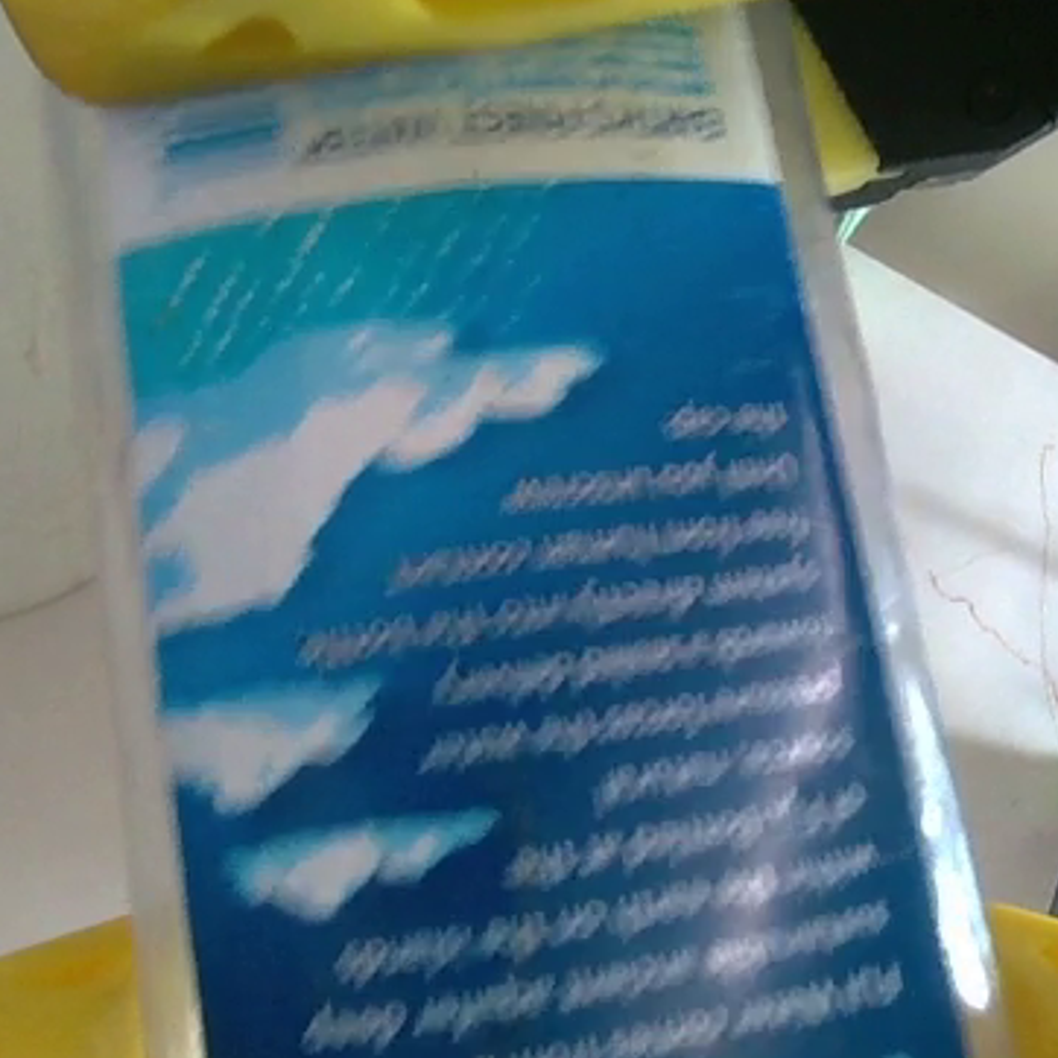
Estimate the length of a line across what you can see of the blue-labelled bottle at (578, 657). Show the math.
Real size: about 4.3 cm
Edges: (121, 713), (910, 618)
Size in the image = sqrt((910 - 121)^2 + (713 - 618)^2) = 795 px
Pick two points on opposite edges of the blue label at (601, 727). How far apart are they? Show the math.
Real size: about 3.7 cm
Edges: (179, 781), (883, 692)
Size in the image = sqrt((883 - 179)^2 + (781 - 692)^2) = 710 px
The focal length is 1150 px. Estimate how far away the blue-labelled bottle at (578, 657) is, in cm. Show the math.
Depth = focal length * real size / size in the image = 1150 * 4.3 / 795 = 6.2 cm
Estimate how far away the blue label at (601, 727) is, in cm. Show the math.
Depth = focal length * real size / size in the image = 1150 * 3.7 / 710 = 6.0 cm
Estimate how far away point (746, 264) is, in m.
0.067
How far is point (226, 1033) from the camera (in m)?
0.056
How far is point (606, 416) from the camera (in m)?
0.064
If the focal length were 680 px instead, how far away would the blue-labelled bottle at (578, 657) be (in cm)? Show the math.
Depth = focal length * real size / size in the image = 680 * 4.3 / 795 = 3.7 cm
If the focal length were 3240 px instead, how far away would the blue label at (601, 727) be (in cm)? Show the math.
Depth = focal length * real size / size in the image = 3240 * 3.7 / 710 = 16.9 cm
